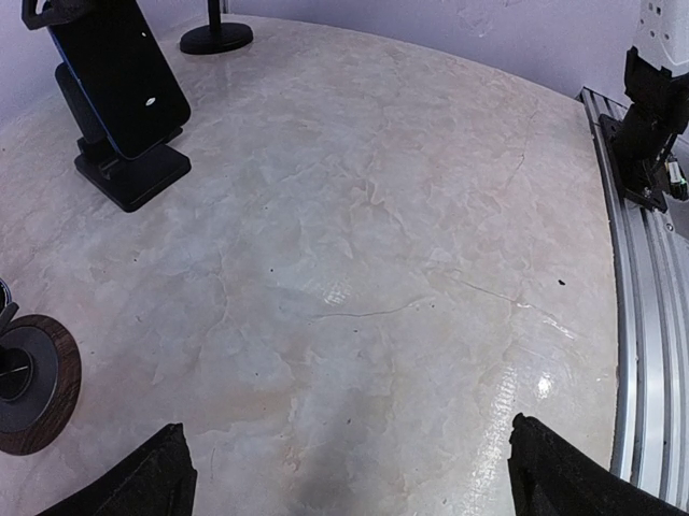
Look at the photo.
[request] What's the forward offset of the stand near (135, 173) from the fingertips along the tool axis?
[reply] The stand near (135, 173): 22.0 cm.
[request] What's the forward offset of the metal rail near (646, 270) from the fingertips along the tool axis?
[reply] The metal rail near (646, 270): 16.8 cm.
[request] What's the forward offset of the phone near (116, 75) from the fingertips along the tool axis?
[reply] The phone near (116, 75): 18.9 cm.
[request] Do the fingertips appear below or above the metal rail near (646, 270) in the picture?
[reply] In the picture, the fingertips are below the metal rail near (646, 270).
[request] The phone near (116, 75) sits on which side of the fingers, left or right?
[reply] Hmm, left.
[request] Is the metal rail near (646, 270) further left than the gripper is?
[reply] no
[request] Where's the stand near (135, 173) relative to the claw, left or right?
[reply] It's left for the stand near (135, 173).
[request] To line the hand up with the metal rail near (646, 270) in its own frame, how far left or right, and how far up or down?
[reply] It's 26.5 cm to the right and 3.8 cm down.
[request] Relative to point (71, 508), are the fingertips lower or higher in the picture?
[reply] In the picture, the fingertips appear higher than point (71, 508).
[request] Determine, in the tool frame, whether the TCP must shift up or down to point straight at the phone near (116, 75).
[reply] For pointing at the phone near (116, 75), the required vertical shift in the gripper's own frame is up.
